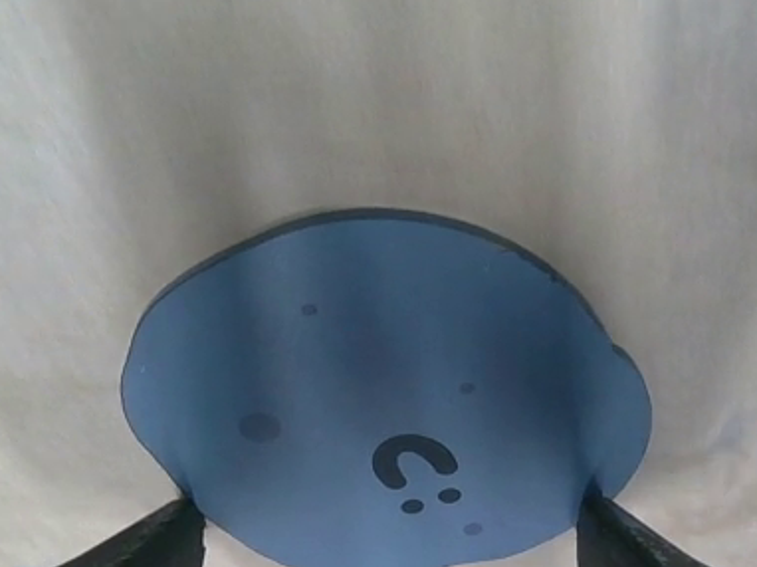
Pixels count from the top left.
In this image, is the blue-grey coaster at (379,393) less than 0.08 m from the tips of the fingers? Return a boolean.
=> true
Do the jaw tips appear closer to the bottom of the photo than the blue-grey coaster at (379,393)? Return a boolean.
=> true
